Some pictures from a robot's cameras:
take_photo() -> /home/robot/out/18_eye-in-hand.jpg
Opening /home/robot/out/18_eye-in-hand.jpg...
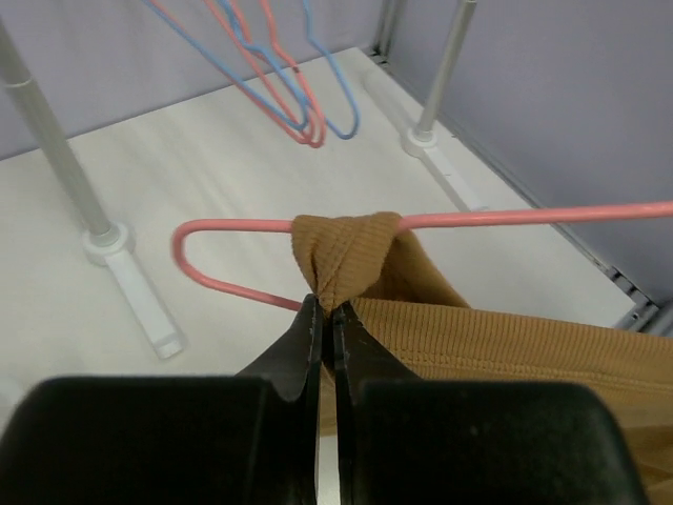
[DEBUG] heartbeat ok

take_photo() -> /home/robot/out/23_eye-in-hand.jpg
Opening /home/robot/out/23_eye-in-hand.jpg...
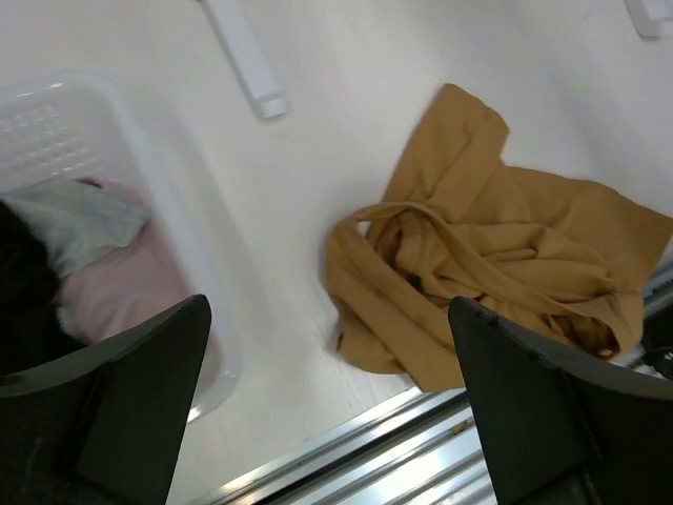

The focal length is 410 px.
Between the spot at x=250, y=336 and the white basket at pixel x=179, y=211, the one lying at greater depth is the spot at x=250, y=336.
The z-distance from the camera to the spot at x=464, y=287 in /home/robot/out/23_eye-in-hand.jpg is 38.3 cm.
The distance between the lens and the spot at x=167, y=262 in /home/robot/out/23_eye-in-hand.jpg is 29.8 cm.
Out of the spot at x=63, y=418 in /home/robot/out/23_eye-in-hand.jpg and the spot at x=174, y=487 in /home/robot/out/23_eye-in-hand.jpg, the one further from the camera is the spot at x=174, y=487 in /home/robot/out/23_eye-in-hand.jpg.
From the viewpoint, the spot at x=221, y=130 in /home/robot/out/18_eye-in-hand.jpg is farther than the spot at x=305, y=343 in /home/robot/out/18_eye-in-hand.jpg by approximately 58.2 cm.
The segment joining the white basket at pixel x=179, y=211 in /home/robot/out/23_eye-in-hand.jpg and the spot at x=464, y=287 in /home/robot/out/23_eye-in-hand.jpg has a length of 25.6 cm.
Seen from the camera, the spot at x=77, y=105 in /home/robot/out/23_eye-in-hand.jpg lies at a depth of 30.1 cm.
